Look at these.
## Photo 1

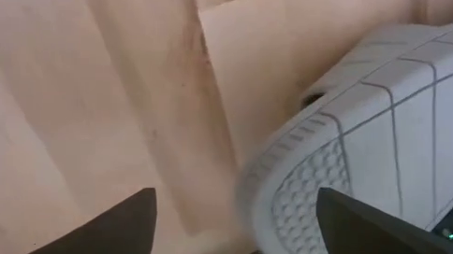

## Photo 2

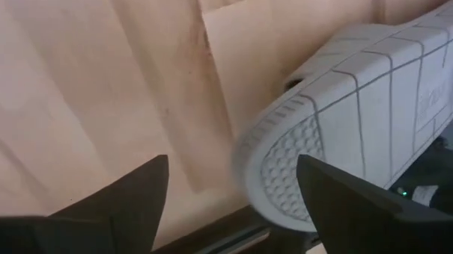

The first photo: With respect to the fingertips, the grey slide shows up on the right side of the frame.
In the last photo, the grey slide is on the right.
